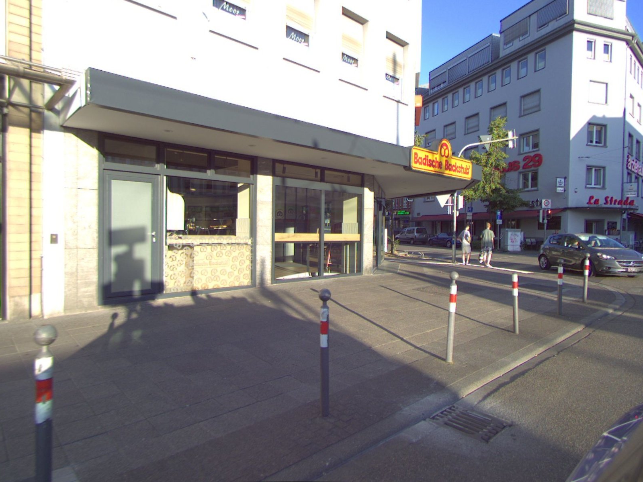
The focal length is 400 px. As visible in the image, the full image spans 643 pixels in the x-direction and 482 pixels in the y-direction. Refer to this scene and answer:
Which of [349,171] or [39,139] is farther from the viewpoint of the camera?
[349,171]

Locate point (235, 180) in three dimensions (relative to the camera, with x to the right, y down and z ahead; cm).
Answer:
(-175, -118, 797)

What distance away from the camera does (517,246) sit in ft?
101

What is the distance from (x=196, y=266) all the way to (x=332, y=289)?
2.83 metres

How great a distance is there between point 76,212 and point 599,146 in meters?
35.9

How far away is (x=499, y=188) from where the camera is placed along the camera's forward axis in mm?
32919

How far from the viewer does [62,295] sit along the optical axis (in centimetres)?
585

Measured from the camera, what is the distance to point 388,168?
10.3 meters

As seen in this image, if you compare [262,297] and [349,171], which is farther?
[349,171]

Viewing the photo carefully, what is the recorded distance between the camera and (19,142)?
17.8ft

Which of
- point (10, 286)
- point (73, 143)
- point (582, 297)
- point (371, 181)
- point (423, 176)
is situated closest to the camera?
point (10, 286)

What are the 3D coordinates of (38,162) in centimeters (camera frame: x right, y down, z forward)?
(-424, -113, 570)

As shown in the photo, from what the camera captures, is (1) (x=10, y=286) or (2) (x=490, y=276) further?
(2) (x=490, y=276)

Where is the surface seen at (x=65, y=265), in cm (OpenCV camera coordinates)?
(-392, 36, 588)

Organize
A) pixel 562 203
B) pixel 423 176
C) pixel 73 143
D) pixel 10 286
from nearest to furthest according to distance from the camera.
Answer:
1. pixel 10 286
2. pixel 73 143
3. pixel 423 176
4. pixel 562 203

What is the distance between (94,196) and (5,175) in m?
1.18

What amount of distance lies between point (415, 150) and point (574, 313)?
445 cm

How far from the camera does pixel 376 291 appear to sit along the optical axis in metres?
8.56

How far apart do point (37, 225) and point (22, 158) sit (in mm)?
953

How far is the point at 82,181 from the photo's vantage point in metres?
5.99

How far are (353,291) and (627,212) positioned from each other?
3351cm

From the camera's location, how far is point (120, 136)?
21.0ft

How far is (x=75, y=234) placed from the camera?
5950 mm
